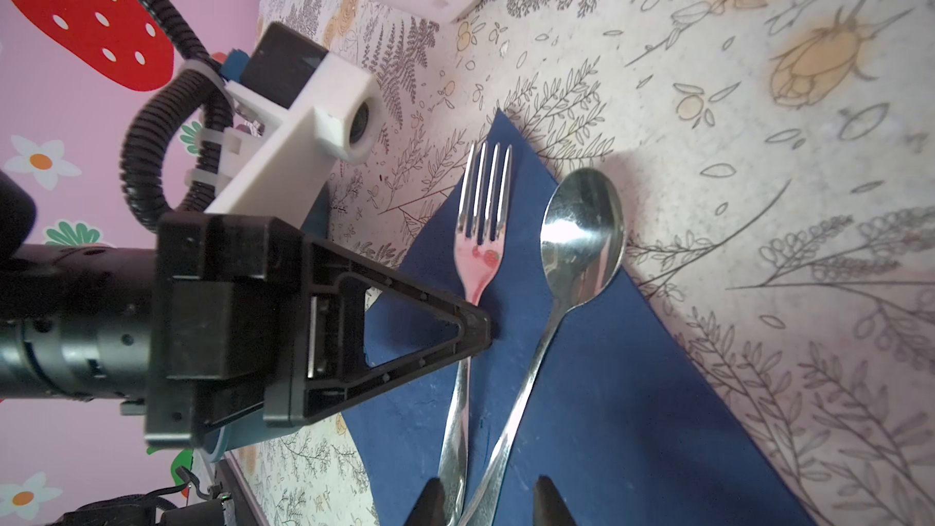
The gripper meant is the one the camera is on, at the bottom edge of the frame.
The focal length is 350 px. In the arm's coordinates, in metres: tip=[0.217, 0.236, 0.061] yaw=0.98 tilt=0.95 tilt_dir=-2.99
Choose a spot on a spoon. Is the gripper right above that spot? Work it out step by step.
Spoon: pixel (580, 241)
Going straight down, the gripper lands at: (572, 464)
Gap right in the image ~ 0.014 m
Gap up in the image ~ 0.074 m
Image right, in the arm's axes = (cos(yaw), sin(yaw)) = (cos(0.98), sin(0.98)) = (0.557, 0.830)
Image up, in the arm's axes = (-sin(yaw), cos(yaw)) = (-0.830, 0.557)
Move = gap right * image right + gap up * image up = 0.014 * (0.557, 0.830) + 0.074 * (-0.830, 0.557) = (-0.054, 0.053) m
Target = tip + move = (0.217, 0.236) + (-0.054, 0.053) = (0.163, 0.289) m
Length of the move = sqrt((-0.054)**2 + 0.053**2) = 0.076 m
Lined up (within 0.02 m)? 0.076 >= 0.02, so no
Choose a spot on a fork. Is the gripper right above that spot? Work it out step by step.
Fork: pixel (484, 251)
Going straight down, the gripper lands at: (572, 464)
Gap right in the image ~ -0.040 m
Gap up in the image ~ 0.084 m
Image right, in the arm's axes = (cos(yaw), sin(yaw)) = (cos(0.98), sin(0.98)) = (0.557, 0.830)
Image up, in the arm's axes = (-sin(yaw), cos(yaw)) = (-0.830, 0.557)
Move = gap right * image right + gap up * image up = -0.040 * (0.557, 0.830) + 0.084 * (-0.830, 0.557) = (-0.092, 0.014) m
Target = tip + move = (0.217, 0.236) + (-0.092, 0.014) = (0.125, 0.250) m
Length of the move = sqrt((-0.092)**2 + 0.014**2) = 0.093 m
Lined up (within 0.02 m)? 0.093 >= 0.02, so no
